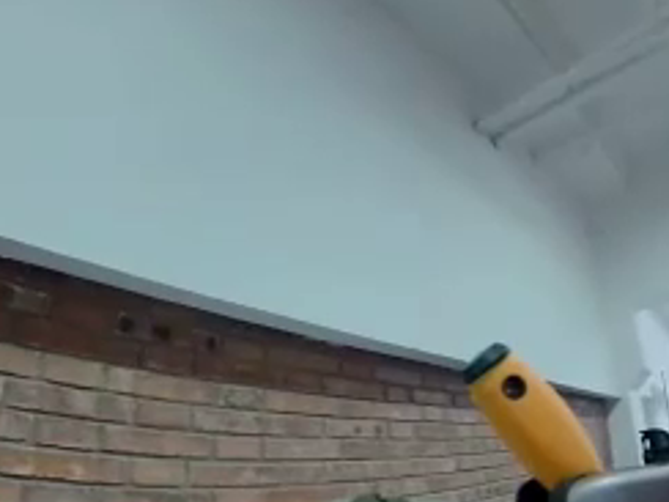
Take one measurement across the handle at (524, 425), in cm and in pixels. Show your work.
Physical size ≈ 2.6 cm
Edges: (503, 443), (561, 397)
Size in pixels = √((561 - 503)² + (443 - 397)²) = 74 px
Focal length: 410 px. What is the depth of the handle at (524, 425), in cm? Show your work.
Depth = focal length × physical size / size in pixels = 410 × 2.6 / 74 = 14.4 cm
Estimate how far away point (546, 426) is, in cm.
13.6
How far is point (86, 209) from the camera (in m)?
0.67
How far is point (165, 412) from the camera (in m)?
0.80
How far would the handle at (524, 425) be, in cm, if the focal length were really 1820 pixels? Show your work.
Depth = focal length × physical size / size in pixels = 1820 × 2.6 / 74 = 63.9 cm
